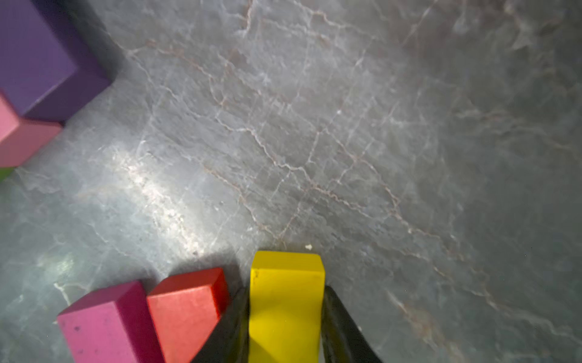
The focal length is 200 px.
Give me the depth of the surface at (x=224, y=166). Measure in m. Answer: 0.091 m
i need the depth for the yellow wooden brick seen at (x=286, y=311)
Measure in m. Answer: 0.083 m
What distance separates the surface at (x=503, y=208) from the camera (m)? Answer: 0.091 m
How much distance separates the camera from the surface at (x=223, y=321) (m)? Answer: 0.070 m
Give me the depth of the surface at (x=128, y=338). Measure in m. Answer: 0.087 m
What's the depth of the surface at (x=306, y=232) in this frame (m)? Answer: 0.094 m
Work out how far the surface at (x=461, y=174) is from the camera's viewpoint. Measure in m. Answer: 0.089 m
